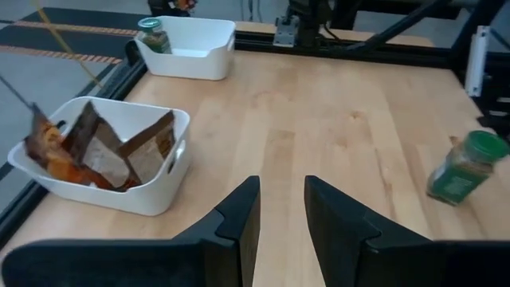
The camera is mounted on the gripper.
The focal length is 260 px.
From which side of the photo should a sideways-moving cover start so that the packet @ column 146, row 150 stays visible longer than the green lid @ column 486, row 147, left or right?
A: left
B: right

B

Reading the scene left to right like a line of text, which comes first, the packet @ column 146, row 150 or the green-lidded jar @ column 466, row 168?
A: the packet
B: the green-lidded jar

A

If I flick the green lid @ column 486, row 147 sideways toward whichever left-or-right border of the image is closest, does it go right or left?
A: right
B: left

A

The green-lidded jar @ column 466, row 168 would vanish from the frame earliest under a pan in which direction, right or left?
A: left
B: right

A

